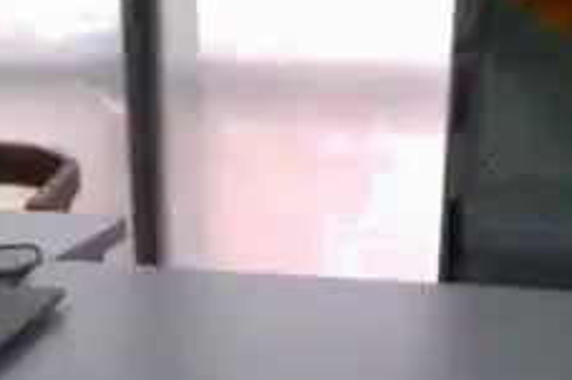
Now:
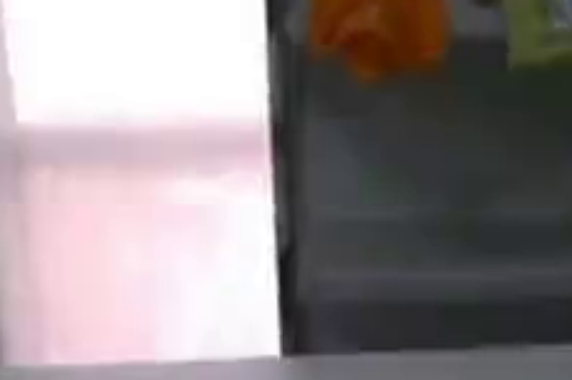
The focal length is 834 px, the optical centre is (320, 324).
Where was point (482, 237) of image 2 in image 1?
out of view
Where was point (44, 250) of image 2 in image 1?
[216, 180]
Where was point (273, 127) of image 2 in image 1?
[451, 73]
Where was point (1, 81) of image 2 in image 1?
[192, 15]
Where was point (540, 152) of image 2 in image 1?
out of view
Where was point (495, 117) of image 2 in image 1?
out of view
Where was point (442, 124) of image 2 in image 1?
out of view
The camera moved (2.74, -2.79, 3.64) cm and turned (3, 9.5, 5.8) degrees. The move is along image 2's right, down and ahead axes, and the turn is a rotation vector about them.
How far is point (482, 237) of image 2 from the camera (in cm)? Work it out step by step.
Same point in image 1: out of view, so can't triangulate
Depth ~ 137.7 cm
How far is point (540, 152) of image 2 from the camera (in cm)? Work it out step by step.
Same point in image 1: out of view, so can't triangulate
Depth ~ 151.2 cm
